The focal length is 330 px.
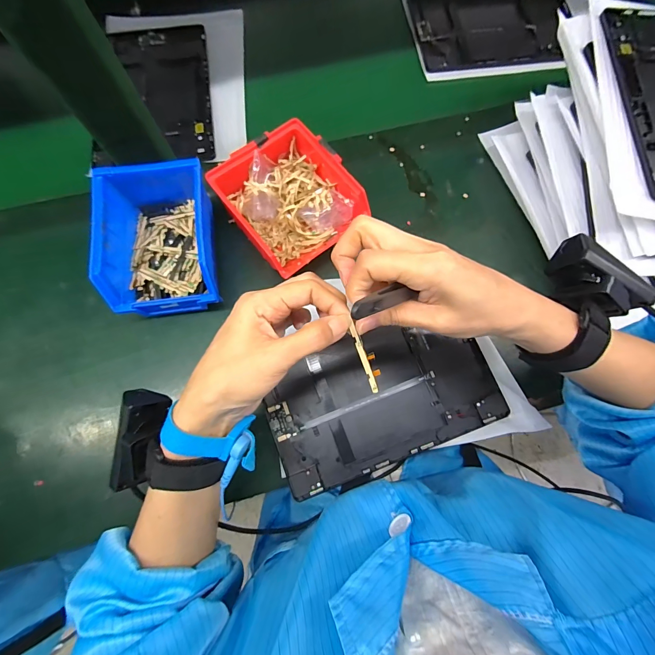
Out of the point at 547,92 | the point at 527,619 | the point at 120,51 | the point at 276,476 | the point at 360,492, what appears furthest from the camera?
the point at 120,51

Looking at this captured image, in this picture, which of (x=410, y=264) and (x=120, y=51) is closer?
(x=410, y=264)

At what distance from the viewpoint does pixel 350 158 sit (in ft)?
1.344

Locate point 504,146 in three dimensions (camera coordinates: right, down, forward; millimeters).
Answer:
(212, -218, 391)

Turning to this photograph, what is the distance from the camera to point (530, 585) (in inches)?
6.79

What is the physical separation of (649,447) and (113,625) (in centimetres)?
38.9

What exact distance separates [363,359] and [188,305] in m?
0.213

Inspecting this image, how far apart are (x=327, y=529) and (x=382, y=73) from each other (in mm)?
571

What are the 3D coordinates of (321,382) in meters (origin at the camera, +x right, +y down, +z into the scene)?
(-0.006, 0.059, 0.348)

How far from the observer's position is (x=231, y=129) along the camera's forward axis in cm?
43.2

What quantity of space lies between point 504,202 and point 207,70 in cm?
44.4

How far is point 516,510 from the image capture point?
23.4cm

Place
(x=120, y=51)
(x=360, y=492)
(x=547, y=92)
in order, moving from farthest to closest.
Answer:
(x=120, y=51), (x=547, y=92), (x=360, y=492)

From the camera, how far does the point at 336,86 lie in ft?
1.538

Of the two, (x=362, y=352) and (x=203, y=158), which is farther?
(x=203, y=158)

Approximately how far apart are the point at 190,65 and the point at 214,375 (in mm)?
493

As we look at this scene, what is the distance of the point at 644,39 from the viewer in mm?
349

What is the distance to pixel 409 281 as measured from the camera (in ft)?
0.661

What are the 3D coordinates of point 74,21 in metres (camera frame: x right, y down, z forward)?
(-0.177, -0.214, 0.227)

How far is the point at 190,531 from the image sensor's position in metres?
0.236

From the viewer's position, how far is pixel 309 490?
32.2 cm

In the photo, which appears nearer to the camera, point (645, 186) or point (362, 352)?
point (362, 352)

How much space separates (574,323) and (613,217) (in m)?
0.183
